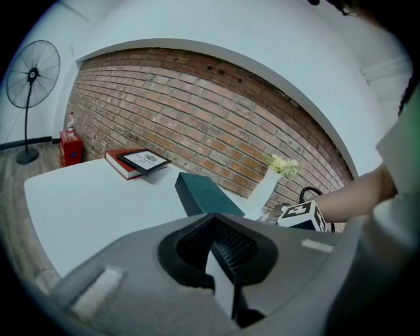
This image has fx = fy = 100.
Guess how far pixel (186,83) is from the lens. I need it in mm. 472
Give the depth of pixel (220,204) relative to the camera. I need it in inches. 11.5
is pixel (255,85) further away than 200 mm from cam yep
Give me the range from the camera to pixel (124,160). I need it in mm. 285
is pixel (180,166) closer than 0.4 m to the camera nope
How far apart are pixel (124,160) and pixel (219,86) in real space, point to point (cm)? 58.7
